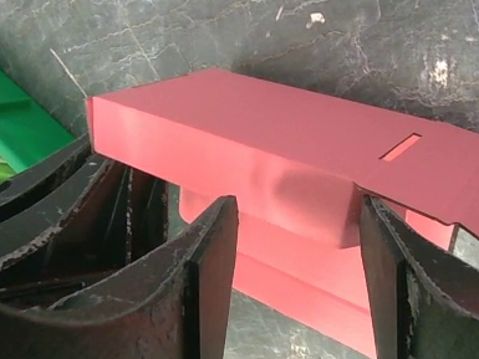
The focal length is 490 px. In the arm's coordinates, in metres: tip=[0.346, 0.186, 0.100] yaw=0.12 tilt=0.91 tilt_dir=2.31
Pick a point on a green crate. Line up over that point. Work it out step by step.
Green crate: pixel (20, 129)
Spot straight below the gripper: (308, 202)
Offset right in the image ≈ -0.296 m
Offset up in the image ≈ -0.007 m, after correcting for the viewing angle (in raw pixels, the point is above the landing spot)
Image right, in the arm's axes = (cos(yaw), sin(yaw)) = (cos(0.12), sin(0.12)) = (0.993, 0.120)
Image up, in the arm's axes = (-sin(yaw), cos(yaw)) = (-0.120, 0.993)
Move = offset right × image right + offset up × image up = -0.296 × (0.993, 0.120) + (-0.007) × (-0.120, 0.993) = (-0.293, -0.042) m
Goal = tip + move = (0.346, 0.186) + (-0.293, -0.042) = (0.053, 0.144) m
Distance to move = √((-0.293)² + (-0.042)²) = 0.296 m
Lined up before the move (within 0.02 m)? 0.296 ≥ 0.02, so no
